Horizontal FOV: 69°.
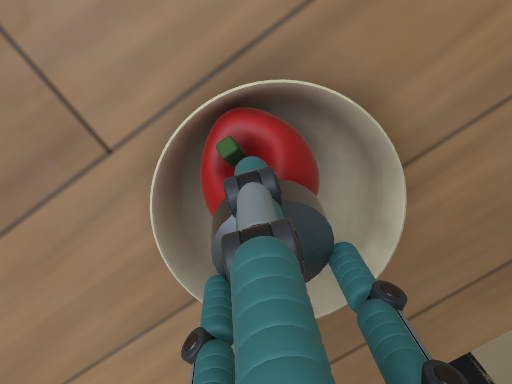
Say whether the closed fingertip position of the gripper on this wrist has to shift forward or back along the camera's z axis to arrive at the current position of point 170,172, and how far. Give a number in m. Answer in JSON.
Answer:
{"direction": "forward", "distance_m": 0.049}

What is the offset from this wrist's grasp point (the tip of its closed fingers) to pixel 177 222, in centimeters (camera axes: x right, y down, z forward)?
(-6.0, -0.9, 6.6)

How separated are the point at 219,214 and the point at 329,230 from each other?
2.07 inches

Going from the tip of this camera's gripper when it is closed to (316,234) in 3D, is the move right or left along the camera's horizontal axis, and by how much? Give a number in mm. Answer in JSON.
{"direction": "right", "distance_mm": 19}

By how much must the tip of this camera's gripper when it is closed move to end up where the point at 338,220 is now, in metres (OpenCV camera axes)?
(0.050, -0.009, 0.087)

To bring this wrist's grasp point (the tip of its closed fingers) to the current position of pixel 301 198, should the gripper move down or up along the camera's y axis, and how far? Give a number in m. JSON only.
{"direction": "up", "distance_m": 0.026}

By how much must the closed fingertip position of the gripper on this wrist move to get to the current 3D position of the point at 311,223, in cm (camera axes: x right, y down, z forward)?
(1.7, -1.5, -0.5)

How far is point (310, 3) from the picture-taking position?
0.230 meters

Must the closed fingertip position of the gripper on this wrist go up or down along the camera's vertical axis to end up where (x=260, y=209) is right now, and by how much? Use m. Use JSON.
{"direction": "up", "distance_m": 0.024}

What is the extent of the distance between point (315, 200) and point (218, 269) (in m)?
0.058

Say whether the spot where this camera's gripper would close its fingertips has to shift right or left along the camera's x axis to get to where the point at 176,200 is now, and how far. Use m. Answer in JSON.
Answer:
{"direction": "left", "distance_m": 0.060}

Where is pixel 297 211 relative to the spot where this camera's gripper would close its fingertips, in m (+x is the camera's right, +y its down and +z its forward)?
(0.010, -0.020, -0.008)

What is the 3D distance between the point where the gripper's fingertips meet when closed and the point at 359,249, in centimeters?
9.6

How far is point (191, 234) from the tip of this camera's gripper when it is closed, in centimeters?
9.3

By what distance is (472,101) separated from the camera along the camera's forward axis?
0.258 m

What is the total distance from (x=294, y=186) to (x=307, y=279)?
1.98 inches

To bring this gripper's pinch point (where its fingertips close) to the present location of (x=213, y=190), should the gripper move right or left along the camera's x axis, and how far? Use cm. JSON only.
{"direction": "left", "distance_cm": 3.1}

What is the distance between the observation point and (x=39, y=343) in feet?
1.017

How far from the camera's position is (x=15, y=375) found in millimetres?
321

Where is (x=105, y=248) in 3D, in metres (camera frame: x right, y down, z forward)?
(-0.115, 0.043, 0.282)
